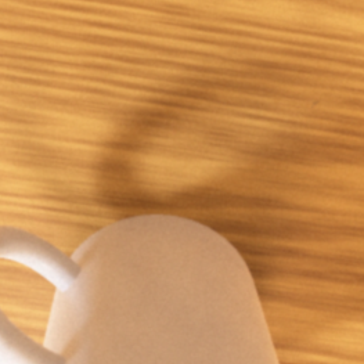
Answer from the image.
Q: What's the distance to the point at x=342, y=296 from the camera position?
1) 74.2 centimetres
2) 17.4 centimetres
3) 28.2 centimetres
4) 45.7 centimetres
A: 3) 28.2 centimetres
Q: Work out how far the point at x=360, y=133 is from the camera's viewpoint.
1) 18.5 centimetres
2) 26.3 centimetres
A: 2) 26.3 centimetres
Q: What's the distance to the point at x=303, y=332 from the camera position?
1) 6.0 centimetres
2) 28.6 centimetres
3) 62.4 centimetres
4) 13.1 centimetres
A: 2) 28.6 centimetres
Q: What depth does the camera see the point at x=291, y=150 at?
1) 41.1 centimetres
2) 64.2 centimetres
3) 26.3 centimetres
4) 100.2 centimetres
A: 3) 26.3 centimetres
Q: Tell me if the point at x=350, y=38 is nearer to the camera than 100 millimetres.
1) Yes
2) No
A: 2) No
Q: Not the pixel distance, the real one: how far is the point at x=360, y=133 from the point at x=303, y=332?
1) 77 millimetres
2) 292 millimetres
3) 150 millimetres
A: 1) 77 millimetres
